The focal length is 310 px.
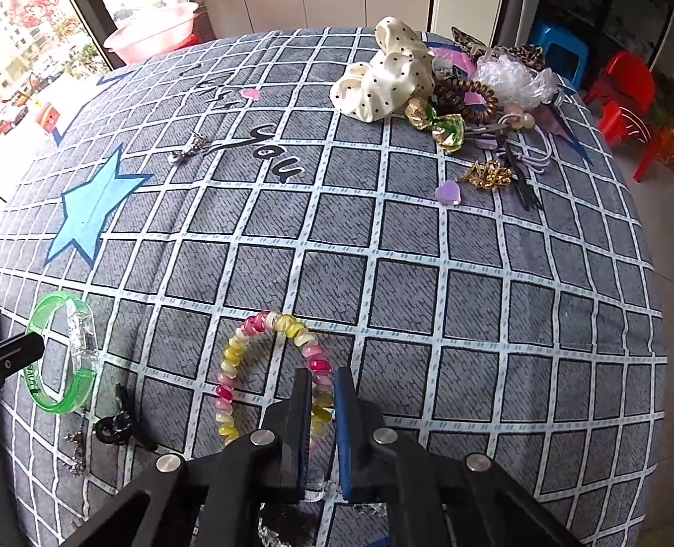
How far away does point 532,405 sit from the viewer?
131 mm

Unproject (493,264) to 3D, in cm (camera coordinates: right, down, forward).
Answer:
(9.2, -0.7, 16.3)

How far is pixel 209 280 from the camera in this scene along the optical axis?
16.5 cm

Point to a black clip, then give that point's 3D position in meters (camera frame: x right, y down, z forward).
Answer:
[122,427], at (-0.115, 0.080, 0.118)

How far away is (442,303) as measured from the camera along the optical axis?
0.511 feet

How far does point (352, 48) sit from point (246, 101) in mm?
141

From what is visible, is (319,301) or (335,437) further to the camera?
(319,301)

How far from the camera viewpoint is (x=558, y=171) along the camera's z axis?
198 mm

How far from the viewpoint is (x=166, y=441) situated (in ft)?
0.425

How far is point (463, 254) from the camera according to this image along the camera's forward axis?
6.54 inches

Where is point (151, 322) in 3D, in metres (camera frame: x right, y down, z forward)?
(-0.110, 0.027, 0.156)

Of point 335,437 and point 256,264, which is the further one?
point 256,264

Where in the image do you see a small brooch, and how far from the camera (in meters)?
(189, 147), 0.215 meters

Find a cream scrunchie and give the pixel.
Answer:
(388, 72)

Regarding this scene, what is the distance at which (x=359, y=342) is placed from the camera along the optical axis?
0.150 meters

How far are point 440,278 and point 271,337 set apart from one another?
0.313 ft

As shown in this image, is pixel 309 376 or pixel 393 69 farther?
pixel 393 69

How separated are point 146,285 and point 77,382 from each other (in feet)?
0.253

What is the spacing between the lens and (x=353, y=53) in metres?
0.264

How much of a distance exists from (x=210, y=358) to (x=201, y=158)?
0.502ft

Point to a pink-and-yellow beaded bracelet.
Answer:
(249, 345)
